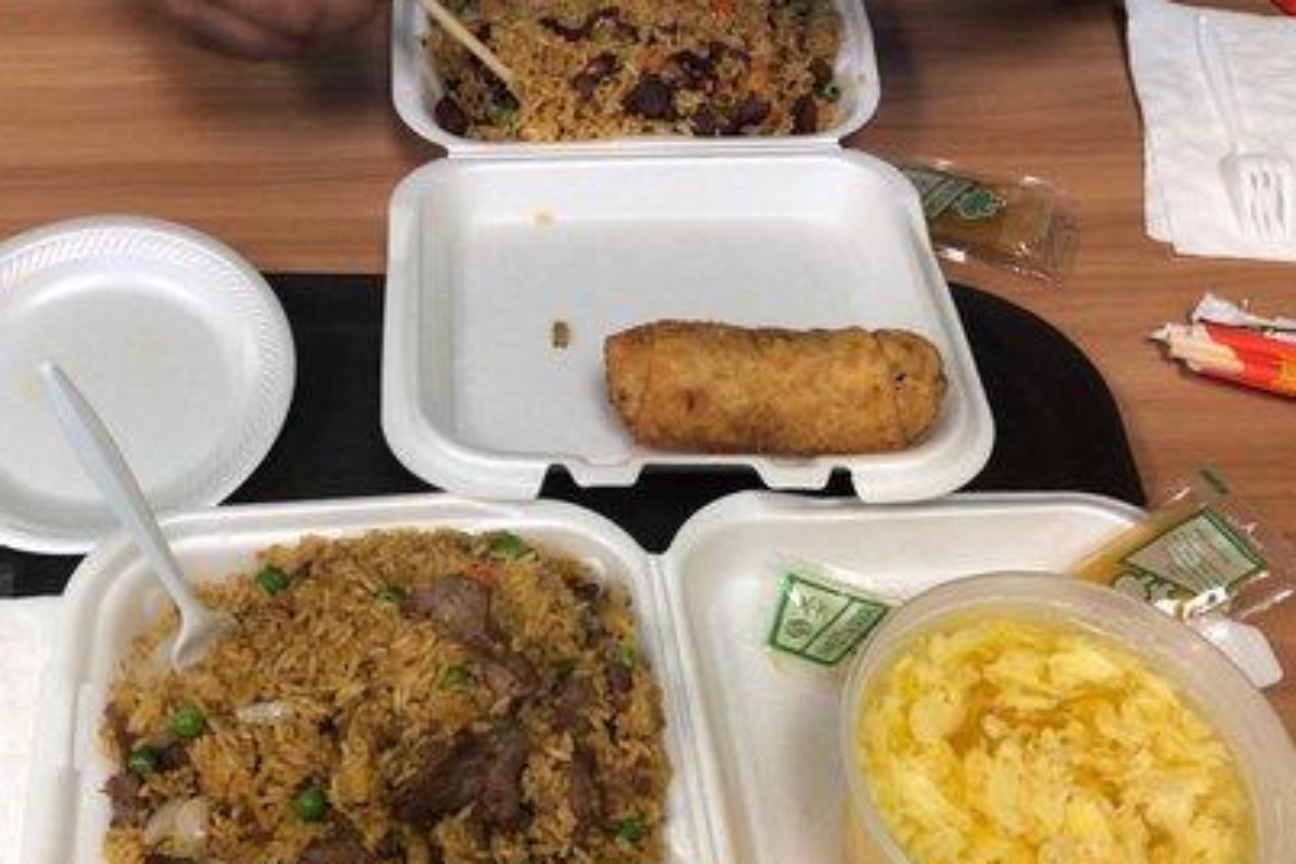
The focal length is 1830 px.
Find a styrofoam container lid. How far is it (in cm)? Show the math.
Position in the image: (633, 275)
Opposite edges: (388, 314), (949, 294)
Span in pixels = sqrt((949 - 388)^2 + (314 - 294)^2) = 561 px
Actual span ≈ 20.3 cm
Depth = focal length * actual span / span in pixels = 1830 * 20.3 / 561 = 66.2 cm
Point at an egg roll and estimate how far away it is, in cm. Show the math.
Position in the image: (772, 388)
Opposite edges: (607, 382), (942, 394)
Span in pixels = sqrt((942 - 607)^2 + (394 - 382)^2) = 335 px
Actual span ≈ 10.9 cm
Depth = focal length * actual span / span in pixels = 1830 * 10.9 / 335 = 59.5 cm
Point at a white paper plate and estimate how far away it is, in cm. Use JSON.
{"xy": [117, 349], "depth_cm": 63.4}
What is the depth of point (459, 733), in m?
0.52
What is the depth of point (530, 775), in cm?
51.1
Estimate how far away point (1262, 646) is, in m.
0.56
